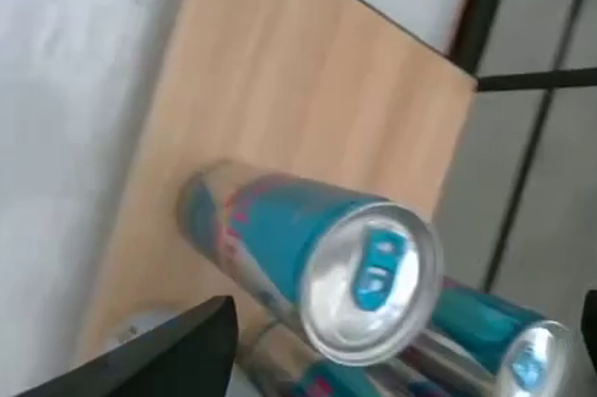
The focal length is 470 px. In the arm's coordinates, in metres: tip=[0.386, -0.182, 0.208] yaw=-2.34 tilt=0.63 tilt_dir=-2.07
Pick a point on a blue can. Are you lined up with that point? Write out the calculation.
Blue can: at (319, 264)
Going straight down, the gripper lands at: (315, 280)
Gap right in the image ≈ 0.001 m
Gap up in the image ≈ 0.004 m
Image right, in the arm's axes = (cos(yaw), sin(yaw)) = (cos(-2.34), sin(-2.34)) = (-0.696, -0.718)
Image up, in the arm's axes = (-sin(yaw), cos(yaw)) = (0.718, -0.696)
Move = gap right · image right + gap up · image up = 0.001 · (-0.696, -0.718) + 0.004 · (0.718, -0.696) = (0.002, -0.004) m
New position = tip + move = (0.386, -0.182) + (0.002, -0.004) = (0.388, -0.186) m
Length of the move = √(0.002² + (-0.004)²) = 0.004 m
Lined up (within 0.02 m)? 0.004 < 0.02, so yes
